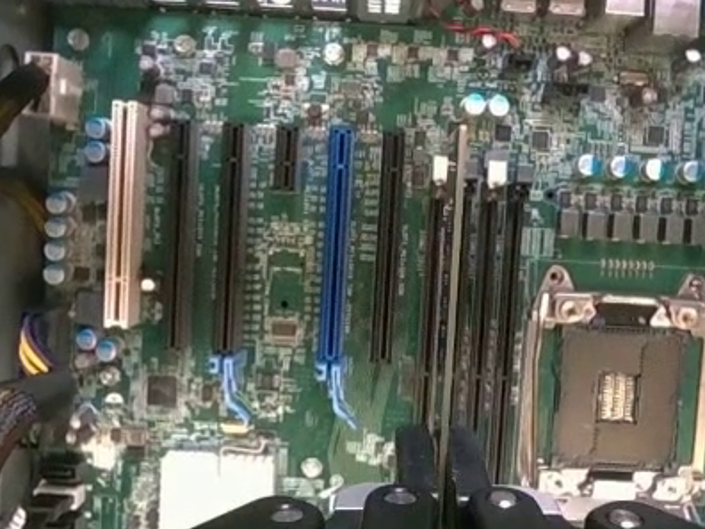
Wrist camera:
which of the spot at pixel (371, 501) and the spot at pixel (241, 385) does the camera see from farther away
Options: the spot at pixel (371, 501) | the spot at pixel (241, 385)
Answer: the spot at pixel (241, 385)
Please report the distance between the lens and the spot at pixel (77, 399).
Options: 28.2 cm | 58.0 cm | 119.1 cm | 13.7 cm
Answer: 28.2 cm
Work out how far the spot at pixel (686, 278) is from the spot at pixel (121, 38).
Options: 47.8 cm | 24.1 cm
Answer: 24.1 cm
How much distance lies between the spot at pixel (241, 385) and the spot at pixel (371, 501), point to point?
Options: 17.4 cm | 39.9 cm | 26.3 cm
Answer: 17.4 cm
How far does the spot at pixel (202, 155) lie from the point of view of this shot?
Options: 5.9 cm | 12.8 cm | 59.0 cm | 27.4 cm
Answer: 27.4 cm
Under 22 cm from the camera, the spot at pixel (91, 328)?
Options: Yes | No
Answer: No
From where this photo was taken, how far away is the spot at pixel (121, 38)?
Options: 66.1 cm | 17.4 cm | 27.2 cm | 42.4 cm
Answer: 27.2 cm
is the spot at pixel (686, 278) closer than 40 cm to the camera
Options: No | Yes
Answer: Yes
